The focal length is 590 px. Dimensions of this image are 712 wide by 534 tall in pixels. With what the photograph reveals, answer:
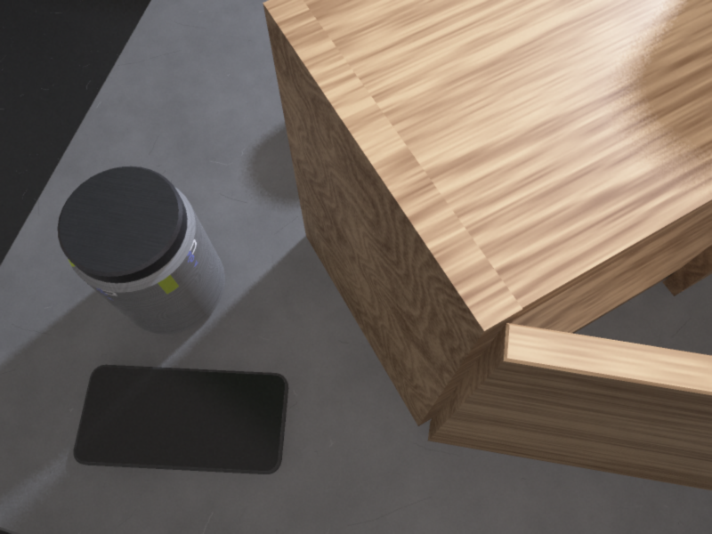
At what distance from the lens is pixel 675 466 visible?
0.342 m

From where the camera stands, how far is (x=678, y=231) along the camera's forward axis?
1.544ft

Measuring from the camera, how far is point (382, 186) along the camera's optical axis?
0.233 m

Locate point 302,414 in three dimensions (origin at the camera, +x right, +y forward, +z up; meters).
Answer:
(-0.040, 0.432, -0.108)

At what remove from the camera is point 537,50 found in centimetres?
25.5

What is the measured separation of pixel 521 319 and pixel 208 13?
422 millimetres

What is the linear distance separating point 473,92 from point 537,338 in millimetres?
108

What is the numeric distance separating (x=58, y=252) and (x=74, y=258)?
5.98 inches

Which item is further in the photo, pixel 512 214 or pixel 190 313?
pixel 190 313

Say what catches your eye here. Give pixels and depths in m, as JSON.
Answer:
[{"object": "phone", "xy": [183, 419], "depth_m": 0.422}, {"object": "jar", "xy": [141, 249], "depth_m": 0.354}]

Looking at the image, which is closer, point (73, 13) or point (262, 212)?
point (262, 212)

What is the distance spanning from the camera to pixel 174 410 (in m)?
0.425

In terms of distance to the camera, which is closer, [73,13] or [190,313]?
[190,313]

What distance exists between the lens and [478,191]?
0.747 feet

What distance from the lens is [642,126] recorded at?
0.239 m

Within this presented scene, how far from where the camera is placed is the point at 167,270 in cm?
36.8

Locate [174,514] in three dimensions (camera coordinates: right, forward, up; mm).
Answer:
(-125, 406, -171)

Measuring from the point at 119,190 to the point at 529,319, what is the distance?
30.1 cm
